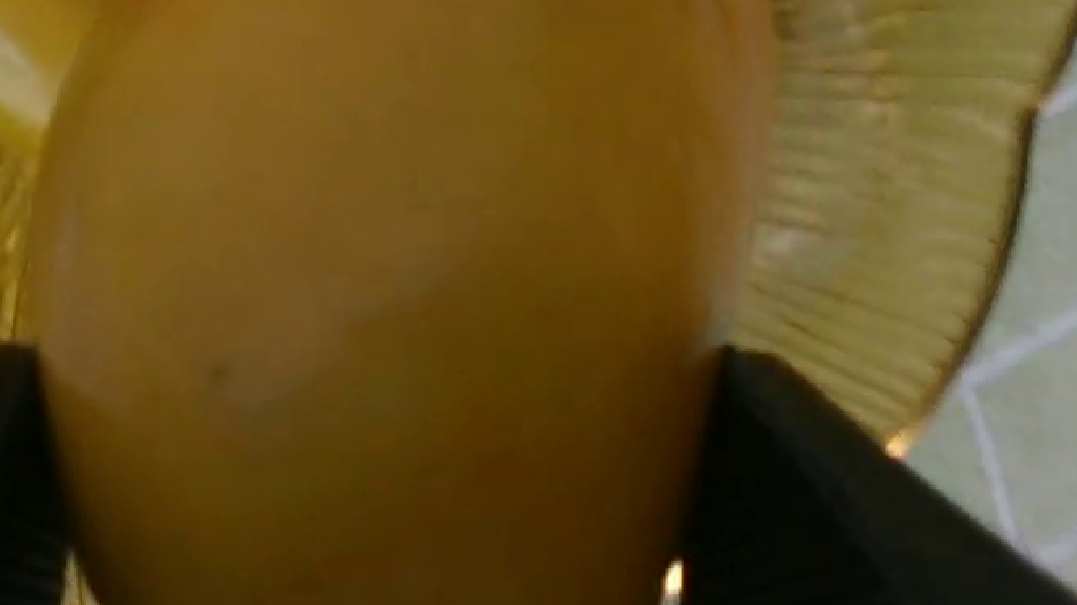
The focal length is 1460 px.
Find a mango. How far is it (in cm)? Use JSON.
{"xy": [421, 139], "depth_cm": 9.6}
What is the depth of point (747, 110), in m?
0.118
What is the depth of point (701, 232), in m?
0.107
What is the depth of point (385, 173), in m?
0.095
